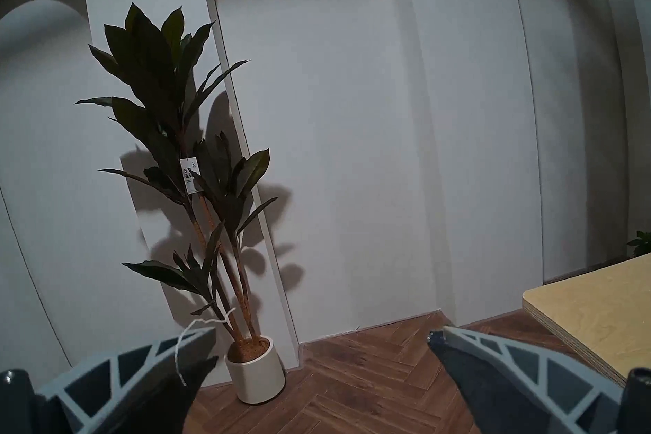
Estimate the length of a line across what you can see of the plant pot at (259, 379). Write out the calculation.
True span: about 21.4 cm
Edges: (232, 381), (281, 362)
Span in the image = sqrt((281 - 232)^2 + (381 - 362)^2) = 53 px
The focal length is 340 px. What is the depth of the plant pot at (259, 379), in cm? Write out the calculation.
Depth = focal length * true span / span in the image = 340 * 21.4 / 53 = 137.3 cm
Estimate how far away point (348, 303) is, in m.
1.76
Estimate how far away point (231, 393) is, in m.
1.48
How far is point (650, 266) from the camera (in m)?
0.40
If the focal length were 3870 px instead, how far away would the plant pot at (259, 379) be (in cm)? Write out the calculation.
Depth = focal length * true span / span in the image = 3870 * 21.4 / 53 = 1562.6 cm
